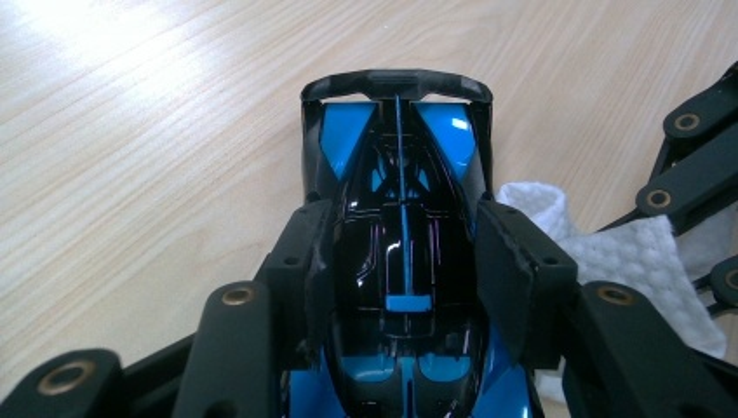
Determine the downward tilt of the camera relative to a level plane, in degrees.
60
